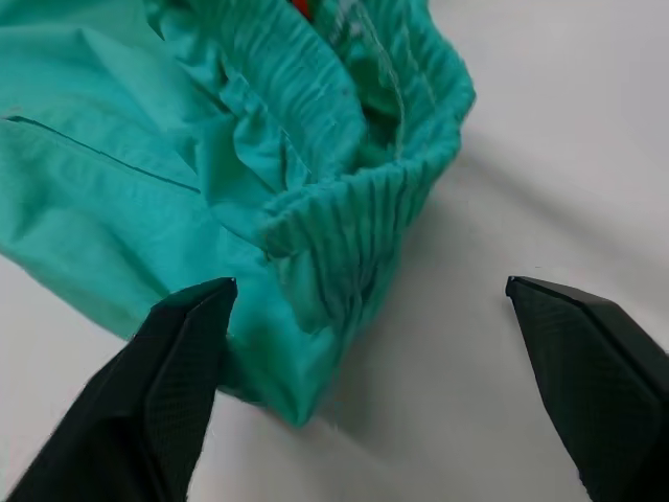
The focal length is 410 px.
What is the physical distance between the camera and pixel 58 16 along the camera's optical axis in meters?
0.186

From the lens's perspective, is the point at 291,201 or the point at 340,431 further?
the point at 340,431

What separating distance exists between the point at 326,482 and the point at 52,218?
117 mm

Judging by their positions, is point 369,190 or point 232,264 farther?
point 232,264

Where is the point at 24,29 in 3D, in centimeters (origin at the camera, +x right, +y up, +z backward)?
(-13.8, 10.0, -18.3)

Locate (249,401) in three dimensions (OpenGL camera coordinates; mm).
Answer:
(-19, -35, -94)

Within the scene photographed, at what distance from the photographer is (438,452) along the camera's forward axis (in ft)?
0.312

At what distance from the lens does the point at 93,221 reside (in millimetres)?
131

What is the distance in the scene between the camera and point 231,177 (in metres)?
0.131

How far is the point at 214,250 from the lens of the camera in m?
0.122

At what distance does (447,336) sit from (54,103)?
16.9cm

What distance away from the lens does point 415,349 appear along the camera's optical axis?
0.104 metres

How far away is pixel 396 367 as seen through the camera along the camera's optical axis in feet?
0.340

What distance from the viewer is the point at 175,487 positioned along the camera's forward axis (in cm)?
6.6

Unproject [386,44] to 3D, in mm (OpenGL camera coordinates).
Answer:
(13, 48, -95)

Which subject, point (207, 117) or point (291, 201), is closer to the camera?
point (291, 201)

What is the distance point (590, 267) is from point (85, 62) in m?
0.202

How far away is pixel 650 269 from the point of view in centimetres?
11.5

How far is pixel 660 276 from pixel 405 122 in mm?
87

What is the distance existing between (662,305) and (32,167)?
205 millimetres

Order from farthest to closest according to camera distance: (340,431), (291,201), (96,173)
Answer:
1. (96,173)
2. (340,431)
3. (291,201)

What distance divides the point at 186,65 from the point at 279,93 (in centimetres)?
4.7

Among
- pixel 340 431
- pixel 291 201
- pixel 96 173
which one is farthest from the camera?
pixel 96 173
